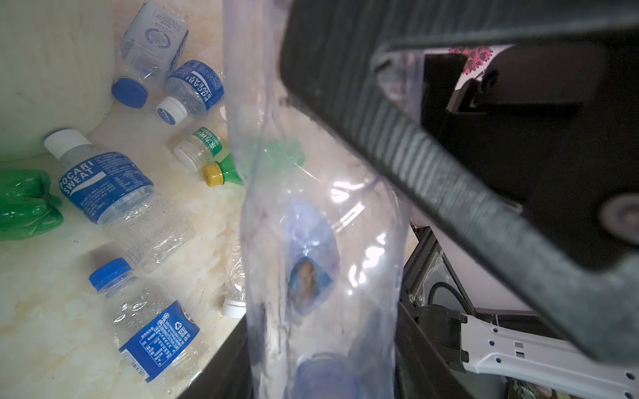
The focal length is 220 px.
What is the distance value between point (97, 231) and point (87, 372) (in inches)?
5.17

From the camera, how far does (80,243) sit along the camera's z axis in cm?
24.3

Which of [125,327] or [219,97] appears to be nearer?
[125,327]

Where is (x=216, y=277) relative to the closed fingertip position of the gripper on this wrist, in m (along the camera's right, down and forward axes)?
(-0.147, 0.062, 0.214)

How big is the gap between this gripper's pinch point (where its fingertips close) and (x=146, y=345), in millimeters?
221

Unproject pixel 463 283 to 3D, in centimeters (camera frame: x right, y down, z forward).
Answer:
(41.5, 26.1, 66.2)

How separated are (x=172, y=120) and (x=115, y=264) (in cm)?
17.5

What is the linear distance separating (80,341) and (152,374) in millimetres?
86

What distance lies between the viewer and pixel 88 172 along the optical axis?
0.712 feet

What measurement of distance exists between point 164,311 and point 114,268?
0.065m

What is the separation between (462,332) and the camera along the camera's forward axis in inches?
13.05

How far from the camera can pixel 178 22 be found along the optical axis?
0.326m

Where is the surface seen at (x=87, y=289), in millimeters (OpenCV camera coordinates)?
(-250, 99, 236)

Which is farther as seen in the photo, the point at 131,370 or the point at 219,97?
the point at 219,97

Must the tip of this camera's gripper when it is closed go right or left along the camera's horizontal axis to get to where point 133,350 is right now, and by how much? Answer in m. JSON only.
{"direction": "left", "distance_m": 0.176}

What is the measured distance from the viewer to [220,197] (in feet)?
1.124

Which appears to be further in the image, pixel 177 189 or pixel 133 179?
pixel 177 189

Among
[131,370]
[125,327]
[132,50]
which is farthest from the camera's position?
[132,50]

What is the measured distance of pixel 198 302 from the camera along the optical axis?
0.288 m

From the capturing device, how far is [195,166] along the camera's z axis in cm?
30.8

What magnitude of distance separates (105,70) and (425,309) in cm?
53.5

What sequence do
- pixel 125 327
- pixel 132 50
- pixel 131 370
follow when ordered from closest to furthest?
pixel 125 327 → pixel 131 370 → pixel 132 50

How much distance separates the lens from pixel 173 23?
1.051 feet

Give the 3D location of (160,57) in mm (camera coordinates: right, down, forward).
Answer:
(-218, -166, 299)

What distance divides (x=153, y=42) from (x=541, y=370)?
63.1 centimetres

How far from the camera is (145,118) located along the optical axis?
314 mm

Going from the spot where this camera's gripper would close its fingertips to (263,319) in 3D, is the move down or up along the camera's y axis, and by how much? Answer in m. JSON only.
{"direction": "up", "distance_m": 0.017}
